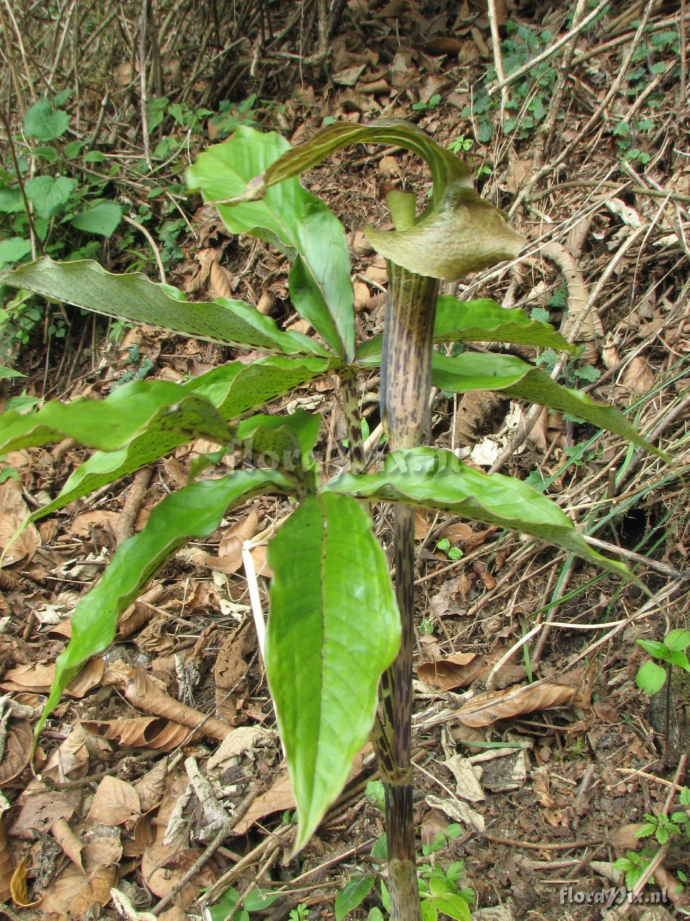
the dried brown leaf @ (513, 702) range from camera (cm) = 54
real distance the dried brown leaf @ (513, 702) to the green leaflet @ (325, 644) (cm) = 29
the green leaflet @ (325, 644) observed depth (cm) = 30
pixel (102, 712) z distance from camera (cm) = 60
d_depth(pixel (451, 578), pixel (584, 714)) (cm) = 10
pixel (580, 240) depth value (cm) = 72
